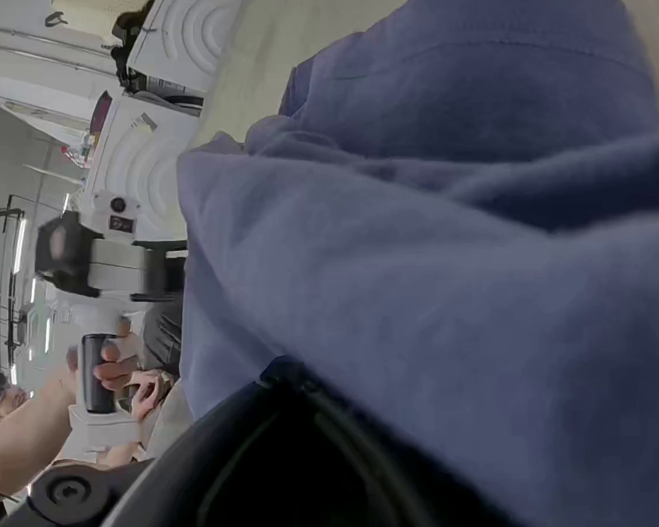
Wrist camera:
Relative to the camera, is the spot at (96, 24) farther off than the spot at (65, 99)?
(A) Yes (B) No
B

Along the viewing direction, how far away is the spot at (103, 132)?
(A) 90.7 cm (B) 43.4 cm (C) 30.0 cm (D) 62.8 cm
A

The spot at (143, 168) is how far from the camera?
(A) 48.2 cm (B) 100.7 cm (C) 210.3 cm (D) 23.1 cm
B

